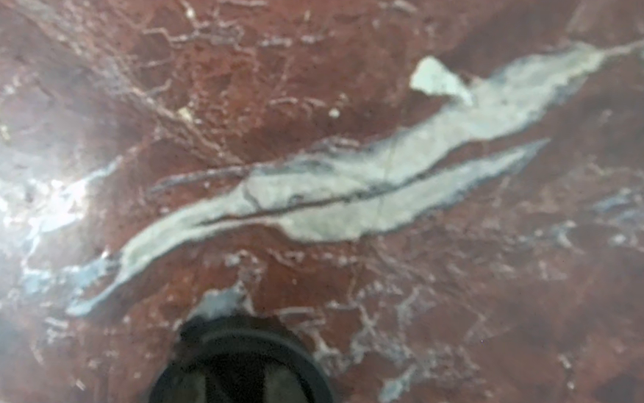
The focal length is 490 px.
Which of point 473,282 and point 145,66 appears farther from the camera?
point 473,282

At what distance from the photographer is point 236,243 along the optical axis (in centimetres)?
9.3

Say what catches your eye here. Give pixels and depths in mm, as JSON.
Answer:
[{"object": "black plug", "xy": [238, 343], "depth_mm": 98}]

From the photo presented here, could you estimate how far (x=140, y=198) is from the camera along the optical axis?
8.6 cm

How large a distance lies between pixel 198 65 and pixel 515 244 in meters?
0.066

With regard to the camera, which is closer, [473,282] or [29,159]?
[29,159]

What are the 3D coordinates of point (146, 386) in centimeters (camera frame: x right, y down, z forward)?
(-3.6, 3.4, 10.2)

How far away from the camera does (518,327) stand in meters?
0.111

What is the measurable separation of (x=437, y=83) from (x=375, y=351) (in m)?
0.051

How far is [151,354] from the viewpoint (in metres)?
0.099

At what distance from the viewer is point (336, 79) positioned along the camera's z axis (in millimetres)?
84

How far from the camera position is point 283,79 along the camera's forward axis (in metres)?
0.082

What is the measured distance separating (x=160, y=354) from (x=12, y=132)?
49 millimetres

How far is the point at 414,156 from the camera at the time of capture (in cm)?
9.2

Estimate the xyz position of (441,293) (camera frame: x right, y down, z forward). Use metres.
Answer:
(0.021, 0.015, 0.105)

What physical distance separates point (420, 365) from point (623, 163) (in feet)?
0.169

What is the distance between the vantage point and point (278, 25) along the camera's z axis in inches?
3.08
